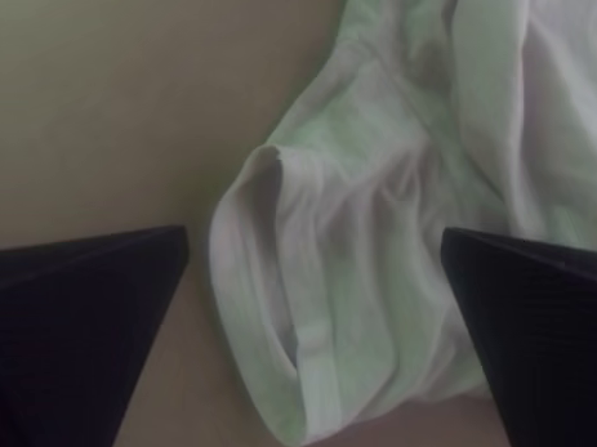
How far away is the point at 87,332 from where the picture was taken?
0.072m

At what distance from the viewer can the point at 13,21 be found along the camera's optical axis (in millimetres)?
187

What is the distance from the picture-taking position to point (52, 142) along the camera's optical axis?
0.637ft

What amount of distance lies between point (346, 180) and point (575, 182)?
0.426 feet

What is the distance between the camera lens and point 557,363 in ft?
0.216

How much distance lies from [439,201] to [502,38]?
9.2 centimetres

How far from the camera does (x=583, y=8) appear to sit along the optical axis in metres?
0.213

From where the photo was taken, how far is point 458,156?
0.228m

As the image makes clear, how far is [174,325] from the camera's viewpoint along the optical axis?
0.206 meters

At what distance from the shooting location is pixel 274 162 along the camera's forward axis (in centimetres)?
19.5

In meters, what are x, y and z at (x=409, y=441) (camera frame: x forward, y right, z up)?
(0.228, 0.060, -0.129)

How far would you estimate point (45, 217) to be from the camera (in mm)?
194

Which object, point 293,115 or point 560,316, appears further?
point 293,115

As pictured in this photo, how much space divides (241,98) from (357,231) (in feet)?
0.287

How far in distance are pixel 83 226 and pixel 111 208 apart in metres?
0.018

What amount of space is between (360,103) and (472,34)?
0.225ft

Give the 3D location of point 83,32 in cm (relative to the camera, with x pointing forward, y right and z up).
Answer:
(19.5, -11.4, 9.3)

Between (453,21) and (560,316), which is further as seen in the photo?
(453,21)

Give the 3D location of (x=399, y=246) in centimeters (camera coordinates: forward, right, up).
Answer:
(22.4, 5.1, -1.3)

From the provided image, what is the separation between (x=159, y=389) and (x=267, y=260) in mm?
87

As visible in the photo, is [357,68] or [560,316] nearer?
[560,316]
